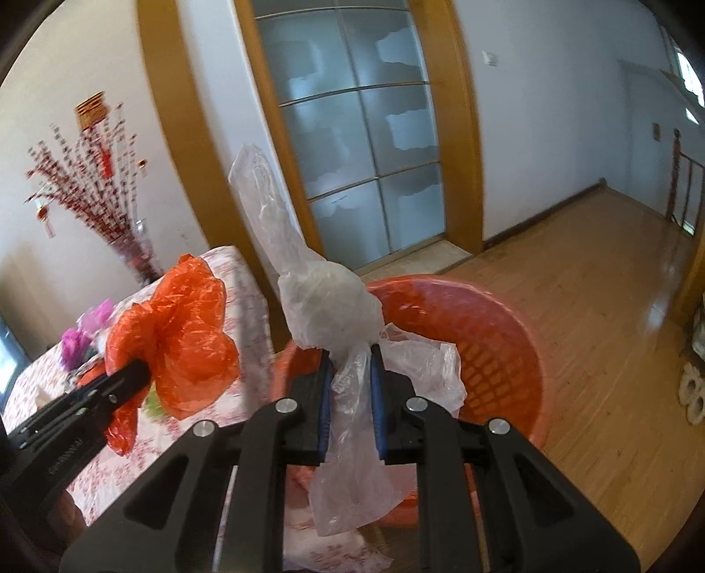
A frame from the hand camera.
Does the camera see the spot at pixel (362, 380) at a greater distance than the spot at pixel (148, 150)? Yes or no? No
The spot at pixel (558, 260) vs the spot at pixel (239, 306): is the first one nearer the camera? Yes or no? No
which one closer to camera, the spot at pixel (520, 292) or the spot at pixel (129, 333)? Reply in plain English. The spot at pixel (129, 333) is closer.
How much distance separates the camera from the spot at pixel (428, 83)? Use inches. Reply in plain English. I'd say 46.9 in.
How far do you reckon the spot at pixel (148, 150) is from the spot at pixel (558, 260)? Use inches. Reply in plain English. Looks like 87.2 in.
